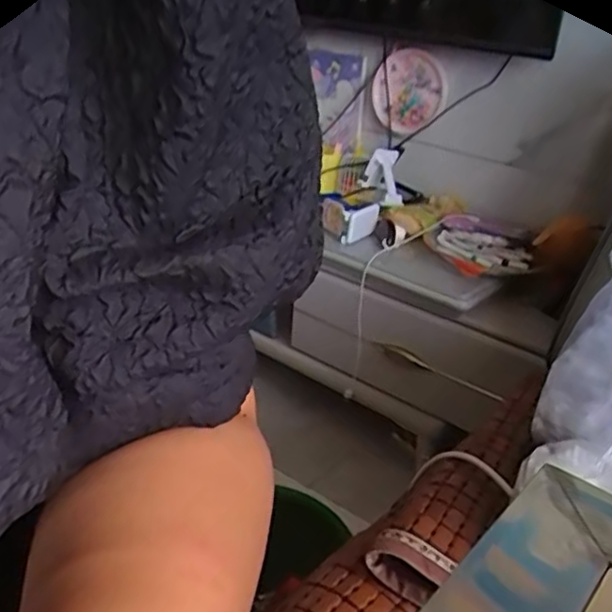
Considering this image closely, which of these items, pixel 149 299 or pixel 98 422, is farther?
pixel 98 422

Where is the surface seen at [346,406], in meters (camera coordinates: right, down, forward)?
(0.095, 0.231, 1.485)

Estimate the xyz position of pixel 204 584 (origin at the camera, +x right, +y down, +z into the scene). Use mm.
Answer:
(-29, 81, 187)

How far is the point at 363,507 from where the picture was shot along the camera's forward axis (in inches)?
58.70

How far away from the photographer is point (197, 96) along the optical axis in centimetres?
17.7

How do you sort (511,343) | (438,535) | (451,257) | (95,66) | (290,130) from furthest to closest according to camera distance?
(451,257)
(511,343)
(438,535)
(290,130)
(95,66)

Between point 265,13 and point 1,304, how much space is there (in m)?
0.114

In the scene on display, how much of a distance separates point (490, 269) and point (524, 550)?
1000 millimetres

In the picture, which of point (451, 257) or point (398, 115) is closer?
point (451, 257)

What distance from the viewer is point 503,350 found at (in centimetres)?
118.4

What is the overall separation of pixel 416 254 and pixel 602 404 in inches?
32.14

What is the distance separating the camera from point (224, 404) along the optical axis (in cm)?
25.0

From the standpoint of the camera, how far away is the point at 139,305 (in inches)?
8.05

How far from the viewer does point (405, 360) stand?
4.412 feet

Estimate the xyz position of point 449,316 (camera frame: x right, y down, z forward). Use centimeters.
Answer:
(28.0, 2.1, 125.3)

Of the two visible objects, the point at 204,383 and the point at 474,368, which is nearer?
the point at 204,383

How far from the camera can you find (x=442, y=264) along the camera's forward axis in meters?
1.345

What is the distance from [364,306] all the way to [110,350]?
3.825 feet

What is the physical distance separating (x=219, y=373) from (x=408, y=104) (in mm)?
1378

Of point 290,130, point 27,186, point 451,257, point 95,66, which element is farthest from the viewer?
point 451,257

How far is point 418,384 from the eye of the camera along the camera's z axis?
1.347 metres

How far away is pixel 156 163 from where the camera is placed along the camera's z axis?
0.186 m

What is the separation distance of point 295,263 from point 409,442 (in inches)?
49.54
